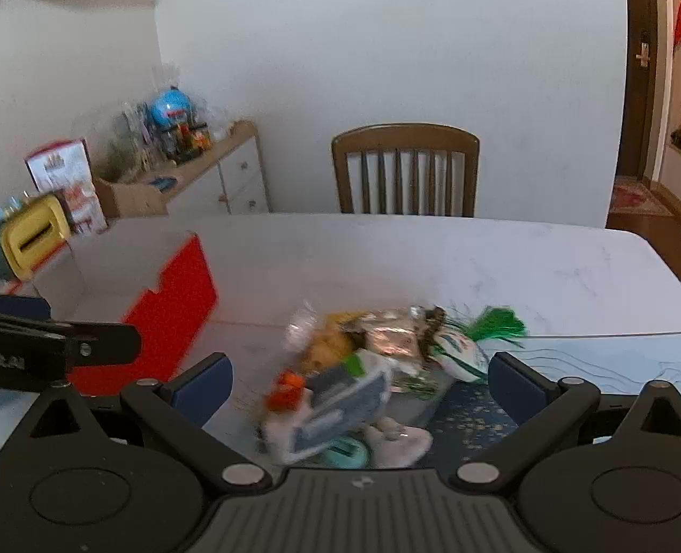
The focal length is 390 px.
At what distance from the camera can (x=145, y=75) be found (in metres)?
1.141

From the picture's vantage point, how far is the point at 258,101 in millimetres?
1258

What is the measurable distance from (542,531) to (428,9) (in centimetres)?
127.9

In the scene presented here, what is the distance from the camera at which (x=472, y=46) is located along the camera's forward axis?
40.32 inches

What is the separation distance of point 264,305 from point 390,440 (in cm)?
27.5

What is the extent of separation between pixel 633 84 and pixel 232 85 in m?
2.700

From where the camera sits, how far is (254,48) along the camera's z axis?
1155 mm

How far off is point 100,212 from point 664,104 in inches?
126.92

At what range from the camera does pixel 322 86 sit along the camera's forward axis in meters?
1.194

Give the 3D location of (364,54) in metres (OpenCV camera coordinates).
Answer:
(0.069, -0.685, 1.108)

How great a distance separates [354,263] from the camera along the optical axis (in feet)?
1.920

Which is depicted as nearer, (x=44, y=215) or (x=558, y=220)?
(x=44, y=215)

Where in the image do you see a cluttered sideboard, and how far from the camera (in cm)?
(194, 160), 107.7 cm

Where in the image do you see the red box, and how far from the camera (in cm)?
(173, 315), 43.7 cm

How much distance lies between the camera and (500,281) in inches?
20.08

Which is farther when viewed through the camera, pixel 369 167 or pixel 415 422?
pixel 369 167

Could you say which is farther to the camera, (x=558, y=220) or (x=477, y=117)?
(x=558, y=220)

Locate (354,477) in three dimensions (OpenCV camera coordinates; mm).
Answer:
(2, 31, 57)

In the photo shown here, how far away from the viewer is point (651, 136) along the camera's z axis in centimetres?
218.9
